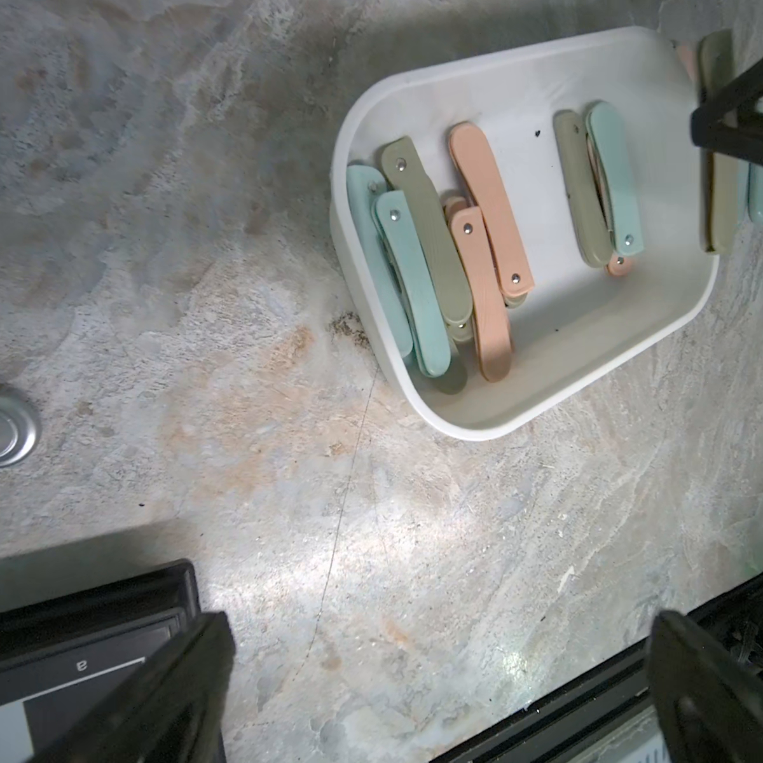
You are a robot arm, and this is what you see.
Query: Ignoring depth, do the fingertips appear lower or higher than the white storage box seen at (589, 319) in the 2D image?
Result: lower
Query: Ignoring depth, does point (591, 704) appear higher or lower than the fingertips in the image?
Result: lower
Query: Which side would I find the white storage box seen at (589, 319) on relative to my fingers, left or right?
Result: right
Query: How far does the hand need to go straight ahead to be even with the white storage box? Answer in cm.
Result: 23.9cm
